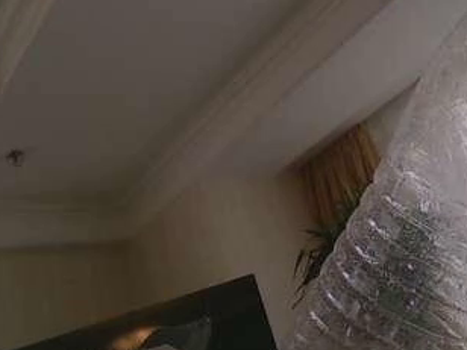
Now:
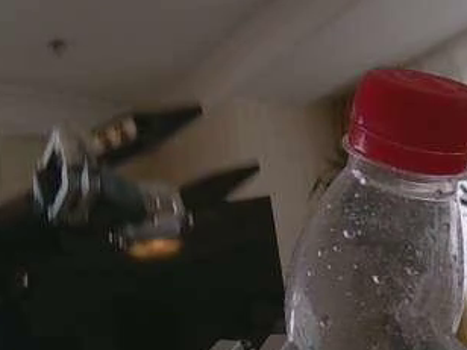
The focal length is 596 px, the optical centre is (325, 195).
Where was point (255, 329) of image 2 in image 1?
out of view
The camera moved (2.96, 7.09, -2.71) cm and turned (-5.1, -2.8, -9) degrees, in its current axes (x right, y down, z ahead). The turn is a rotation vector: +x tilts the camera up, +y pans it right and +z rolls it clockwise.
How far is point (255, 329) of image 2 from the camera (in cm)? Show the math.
Same point in image 1: out of view, so can't triangulate
Estimated depth ≈ 253.3 cm
